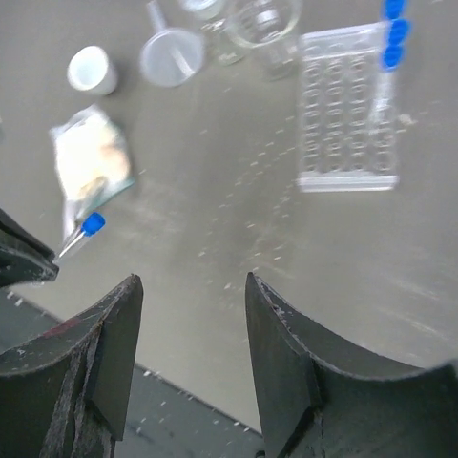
[request] In the image, to move the cap at 93,223 to the small white cup at 92,72, is the direction down or up?
A) down
B) up
[reply] B) up
[request] From the camera's perspective, does the cap at 93,223 sit right or left of the hand?
A) right
B) left
[reply] B) left
[request] So in this frame, is the gripper off to the left or the right of the small white cup at 92,72?
A) left
B) right
[reply] B) right
